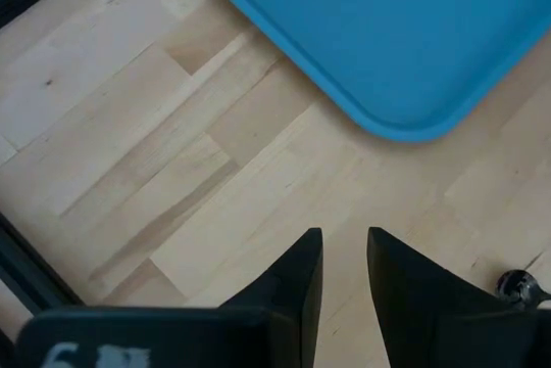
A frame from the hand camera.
Operator: Would a leftward sideways sweep of the gripper, in the camera's view, be the direction that could clip the spoon at pixel [538, 292]?
Robot: no
Operator: If the gripper moved a little to the left in this view, would it get closer to the spoon at pixel [538, 292]?
Robot: no
